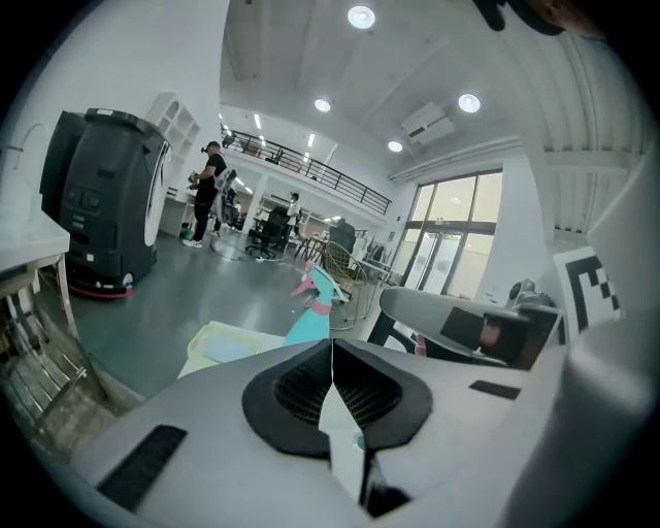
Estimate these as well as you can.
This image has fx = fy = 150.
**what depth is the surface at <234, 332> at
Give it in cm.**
26.4 centimeters

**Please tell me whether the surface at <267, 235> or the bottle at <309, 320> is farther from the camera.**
the surface at <267, 235>

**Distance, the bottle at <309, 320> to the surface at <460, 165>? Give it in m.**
5.891 meters

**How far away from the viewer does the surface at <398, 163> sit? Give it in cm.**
567.5 centimeters

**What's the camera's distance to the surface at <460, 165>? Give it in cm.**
339.6 centimeters

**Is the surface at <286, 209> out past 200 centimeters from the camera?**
yes

